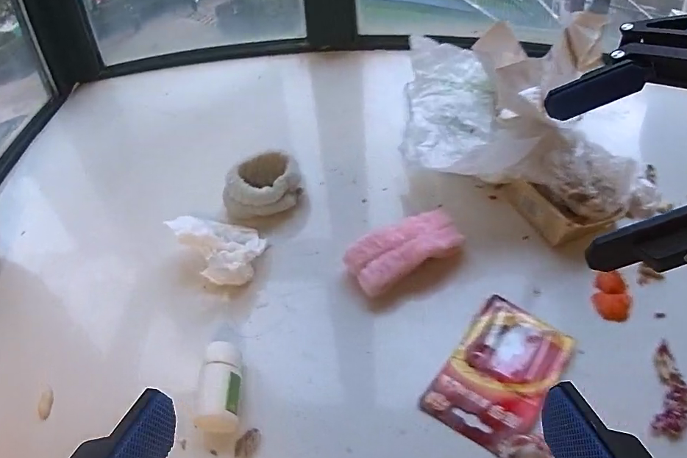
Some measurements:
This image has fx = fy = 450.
Edge to edge, the pink cloth seen at (391, 252) spans 4 cm.
In the real world, the longest dimension of the pink cloth seen at (391, 252) is about 10 cm.
Of the pink cloth seen at (391, 252) and the white plastic bottle seen at (220, 381), the one with the larger depth is the pink cloth.
Straight-line distance, the white plastic bottle seen at (220, 381) to the pink cloth seen at (391, 252): 17 cm.
